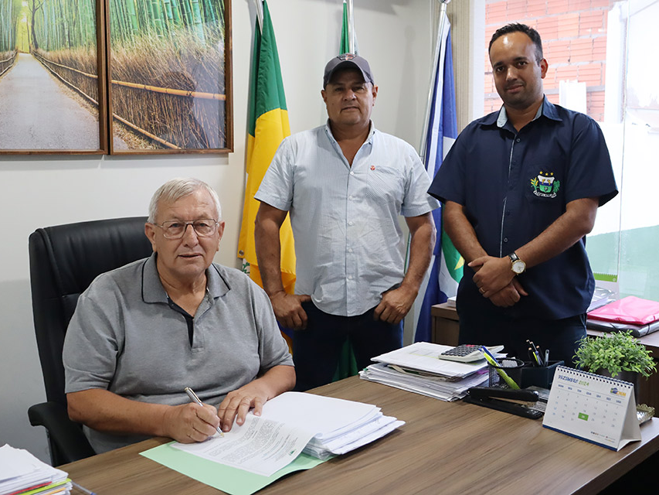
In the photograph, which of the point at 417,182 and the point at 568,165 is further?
the point at 417,182

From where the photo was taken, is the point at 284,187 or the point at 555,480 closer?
the point at 555,480

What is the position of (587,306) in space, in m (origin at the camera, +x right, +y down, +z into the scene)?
(0.83, 0.19, 2.09)

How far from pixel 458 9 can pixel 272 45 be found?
116cm

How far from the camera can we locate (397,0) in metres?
3.49

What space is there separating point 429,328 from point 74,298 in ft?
6.65

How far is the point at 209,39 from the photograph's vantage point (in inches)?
105

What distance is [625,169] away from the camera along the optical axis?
3014 millimetres

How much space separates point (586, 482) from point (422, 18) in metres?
2.96

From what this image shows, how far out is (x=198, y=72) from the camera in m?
2.65

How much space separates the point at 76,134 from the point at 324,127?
0.91m

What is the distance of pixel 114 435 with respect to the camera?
5.03 ft

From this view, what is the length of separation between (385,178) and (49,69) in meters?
1.24

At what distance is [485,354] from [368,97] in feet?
3.90

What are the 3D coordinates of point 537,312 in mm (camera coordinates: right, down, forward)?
(659, 205, 2072)

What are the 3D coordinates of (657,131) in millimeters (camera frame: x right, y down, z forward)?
(1464, -515, 2924)

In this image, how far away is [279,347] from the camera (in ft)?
5.81

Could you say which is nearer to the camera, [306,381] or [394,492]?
[394,492]

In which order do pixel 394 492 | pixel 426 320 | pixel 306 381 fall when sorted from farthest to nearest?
1. pixel 426 320
2. pixel 306 381
3. pixel 394 492

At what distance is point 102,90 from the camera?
2.36m

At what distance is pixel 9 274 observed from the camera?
2201mm

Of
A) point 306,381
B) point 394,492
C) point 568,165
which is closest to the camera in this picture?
point 394,492

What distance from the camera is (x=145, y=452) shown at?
4.30 feet
